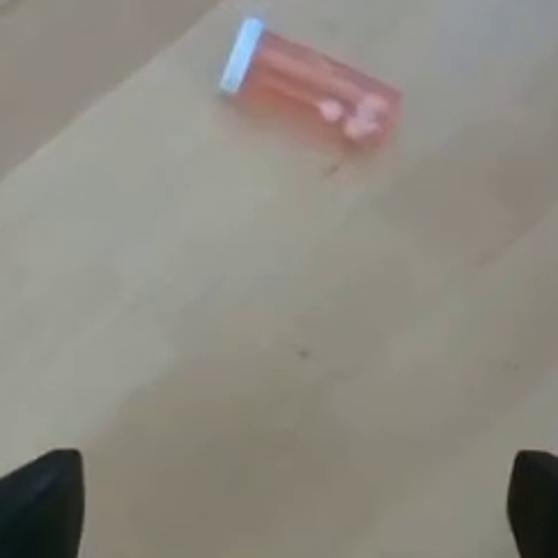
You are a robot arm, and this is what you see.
Could you tell me how long the small orange medicine bottle is in the real world, in centimetres? Round it. Format: JSON
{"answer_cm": 7}
